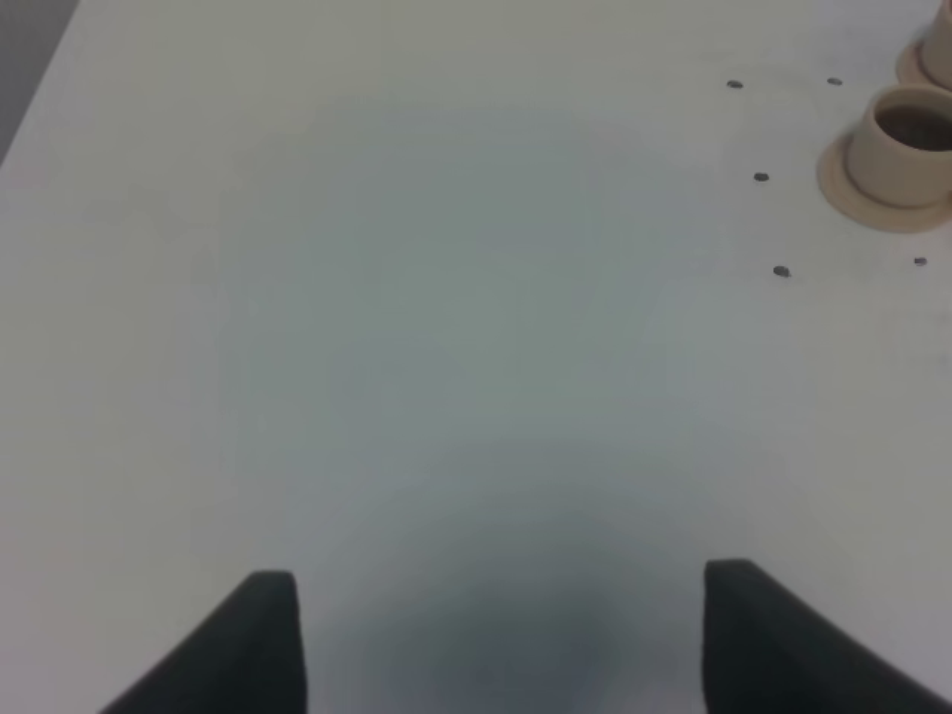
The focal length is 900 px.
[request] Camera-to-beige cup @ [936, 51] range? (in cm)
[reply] About 43.0 centimeters
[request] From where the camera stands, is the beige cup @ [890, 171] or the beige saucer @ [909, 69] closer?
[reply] The beige cup
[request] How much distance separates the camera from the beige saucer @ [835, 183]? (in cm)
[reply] About 40.8 centimeters
